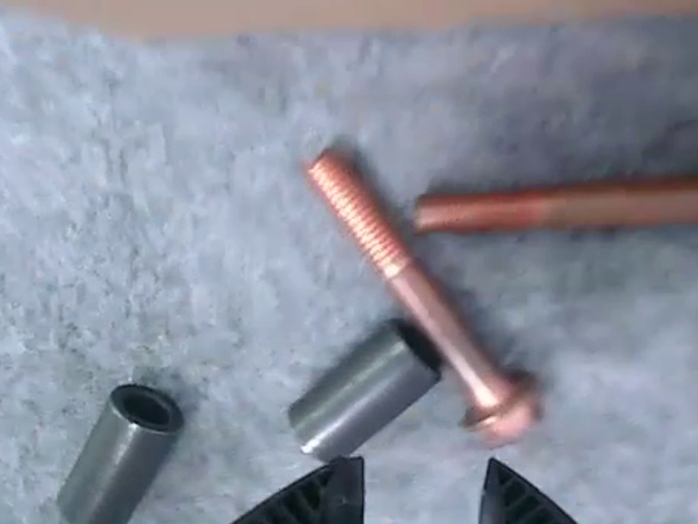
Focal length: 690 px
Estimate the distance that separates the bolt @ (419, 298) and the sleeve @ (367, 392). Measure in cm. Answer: 2.4
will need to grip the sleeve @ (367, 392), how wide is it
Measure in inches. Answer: 0.7
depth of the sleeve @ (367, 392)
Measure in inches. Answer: 6.0
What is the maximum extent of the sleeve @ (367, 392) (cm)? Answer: 3.7
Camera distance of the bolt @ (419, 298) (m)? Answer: 0.151
